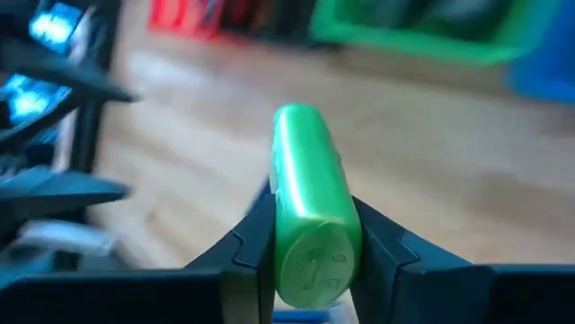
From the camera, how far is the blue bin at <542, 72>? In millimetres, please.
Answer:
125 mm.
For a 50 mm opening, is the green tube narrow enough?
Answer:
Yes.
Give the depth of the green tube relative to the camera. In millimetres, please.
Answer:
74 mm.
